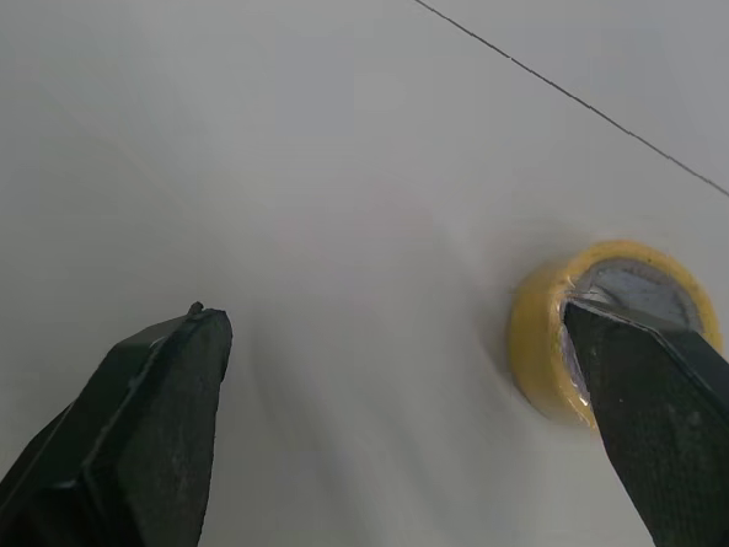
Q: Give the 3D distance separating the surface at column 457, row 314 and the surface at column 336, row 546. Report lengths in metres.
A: 0.058 m or so.
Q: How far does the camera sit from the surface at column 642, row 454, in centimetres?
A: It's roughly 7.4 cm from the lens.
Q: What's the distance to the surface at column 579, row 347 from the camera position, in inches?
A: Estimated at 3.7 in.
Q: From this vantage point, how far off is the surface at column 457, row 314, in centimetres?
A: Close to 11.9 cm.
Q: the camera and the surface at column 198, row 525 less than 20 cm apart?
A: Yes.
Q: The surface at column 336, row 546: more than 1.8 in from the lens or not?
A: Yes.
